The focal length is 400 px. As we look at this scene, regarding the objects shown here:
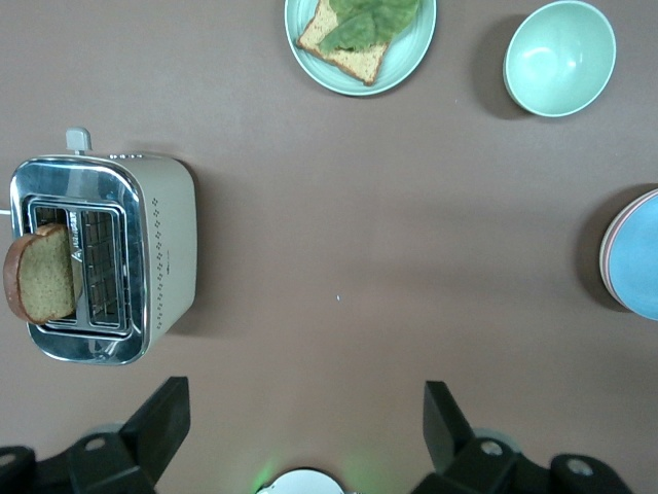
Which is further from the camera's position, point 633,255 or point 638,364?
point 638,364

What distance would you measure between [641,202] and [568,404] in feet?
1.157

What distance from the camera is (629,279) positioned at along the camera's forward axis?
0.573 meters

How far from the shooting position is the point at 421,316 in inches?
25.28

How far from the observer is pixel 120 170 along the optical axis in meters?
0.435

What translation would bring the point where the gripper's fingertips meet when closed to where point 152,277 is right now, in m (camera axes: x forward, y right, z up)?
(0.310, -0.204, 0.031)

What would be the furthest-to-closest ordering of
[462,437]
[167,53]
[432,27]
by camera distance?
1. [167,53]
2. [432,27]
3. [462,437]

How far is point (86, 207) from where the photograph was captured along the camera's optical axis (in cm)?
43.7

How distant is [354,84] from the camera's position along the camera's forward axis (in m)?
0.552

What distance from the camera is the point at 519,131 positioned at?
56.8 centimetres

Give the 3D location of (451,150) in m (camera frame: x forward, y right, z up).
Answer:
(0.579, 0.174, 0.146)

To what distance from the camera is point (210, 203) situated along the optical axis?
610 millimetres

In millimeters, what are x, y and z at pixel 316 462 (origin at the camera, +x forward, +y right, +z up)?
(717, -29, -382)

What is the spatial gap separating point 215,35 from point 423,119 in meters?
0.314

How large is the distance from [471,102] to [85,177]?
501 mm

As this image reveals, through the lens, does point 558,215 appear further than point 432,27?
Yes

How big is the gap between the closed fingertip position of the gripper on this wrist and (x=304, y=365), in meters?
0.524

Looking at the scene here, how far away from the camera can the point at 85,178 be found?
0.433 metres

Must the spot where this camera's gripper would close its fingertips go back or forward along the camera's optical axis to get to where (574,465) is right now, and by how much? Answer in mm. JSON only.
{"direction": "back", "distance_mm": 69}

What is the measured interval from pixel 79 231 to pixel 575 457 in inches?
19.69

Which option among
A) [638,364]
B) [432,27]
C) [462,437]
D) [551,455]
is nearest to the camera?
[462,437]

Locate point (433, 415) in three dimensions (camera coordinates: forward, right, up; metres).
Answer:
(0.134, 0.034, -0.055)

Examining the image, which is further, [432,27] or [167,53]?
[167,53]

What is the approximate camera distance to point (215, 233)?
621mm

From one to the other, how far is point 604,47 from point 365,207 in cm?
36.6

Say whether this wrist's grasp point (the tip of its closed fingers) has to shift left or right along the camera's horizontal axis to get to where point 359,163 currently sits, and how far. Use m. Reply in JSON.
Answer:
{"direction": "right", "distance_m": 0.050}

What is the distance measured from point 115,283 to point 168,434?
413mm
